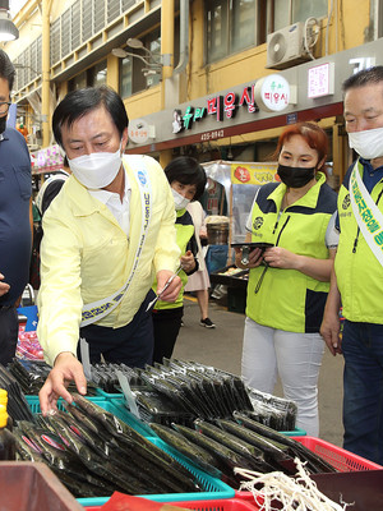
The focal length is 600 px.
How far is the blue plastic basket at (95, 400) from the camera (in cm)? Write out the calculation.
Edges: (27, 405), (112, 405)
Actual size ≈ 24.5 cm
Apparent size = 112 - 27 = 85 px
Distance from the camera = focal length × actual size / apparent size = 600 × 24.5 / 85 = 172.9 cm
